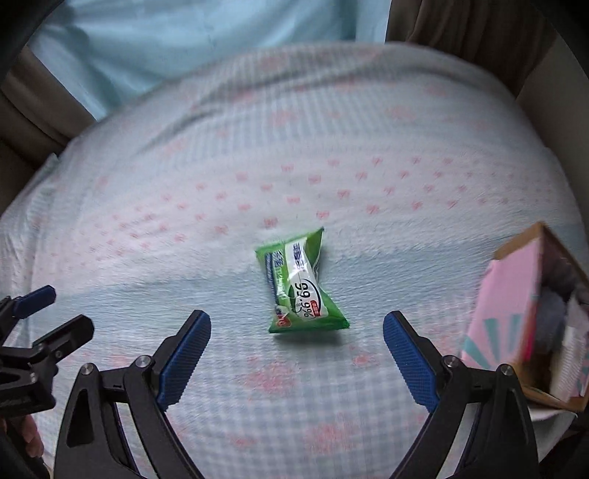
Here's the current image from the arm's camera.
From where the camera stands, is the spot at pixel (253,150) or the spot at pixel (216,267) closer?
the spot at pixel (216,267)
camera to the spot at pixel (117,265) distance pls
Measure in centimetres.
26.2 cm
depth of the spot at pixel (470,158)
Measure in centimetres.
25.2 cm
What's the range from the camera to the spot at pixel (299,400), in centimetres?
18.8 cm
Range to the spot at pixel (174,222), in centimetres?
27.1 cm
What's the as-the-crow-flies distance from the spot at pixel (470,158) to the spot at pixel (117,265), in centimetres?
56.3 cm
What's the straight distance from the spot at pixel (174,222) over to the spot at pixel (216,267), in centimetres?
9.6 cm
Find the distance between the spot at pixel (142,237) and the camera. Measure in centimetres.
27.1 cm
